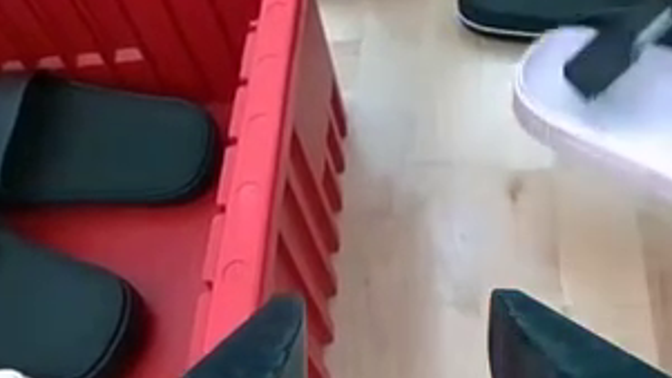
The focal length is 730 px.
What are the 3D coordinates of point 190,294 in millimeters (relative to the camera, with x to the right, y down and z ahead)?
(-95, 69, 474)

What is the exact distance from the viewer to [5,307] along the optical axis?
46.1cm

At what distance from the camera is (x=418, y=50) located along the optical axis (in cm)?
56.4

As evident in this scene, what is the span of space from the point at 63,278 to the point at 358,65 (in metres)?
0.268

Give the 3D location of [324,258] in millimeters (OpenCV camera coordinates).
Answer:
(-7, 39, 414)

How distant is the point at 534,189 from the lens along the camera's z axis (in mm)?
467

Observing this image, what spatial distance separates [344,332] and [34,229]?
25.0cm

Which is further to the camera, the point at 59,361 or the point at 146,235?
the point at 146,235

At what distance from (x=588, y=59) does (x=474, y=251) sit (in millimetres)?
153

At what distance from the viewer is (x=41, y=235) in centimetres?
52.4

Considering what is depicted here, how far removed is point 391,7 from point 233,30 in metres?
0.157

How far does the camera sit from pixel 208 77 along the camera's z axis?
21.26 inches

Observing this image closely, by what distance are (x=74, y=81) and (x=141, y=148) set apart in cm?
8.8

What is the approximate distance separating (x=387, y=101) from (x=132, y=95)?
0.188 m

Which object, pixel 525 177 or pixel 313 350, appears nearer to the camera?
pixel 313 350

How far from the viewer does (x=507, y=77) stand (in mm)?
525

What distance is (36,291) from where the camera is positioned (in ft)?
1.518

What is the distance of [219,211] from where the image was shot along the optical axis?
0.266m

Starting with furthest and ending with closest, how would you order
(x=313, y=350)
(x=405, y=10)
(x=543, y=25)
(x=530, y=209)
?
(x=405, y=10)
(x=543, y=25)
(x=530, y=209)
(x=313, y=350)

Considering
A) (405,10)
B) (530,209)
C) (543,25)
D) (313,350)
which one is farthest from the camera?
(405,10)

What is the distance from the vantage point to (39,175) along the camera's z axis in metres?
0.504

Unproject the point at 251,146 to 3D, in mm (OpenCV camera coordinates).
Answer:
(-32, -16, 275)
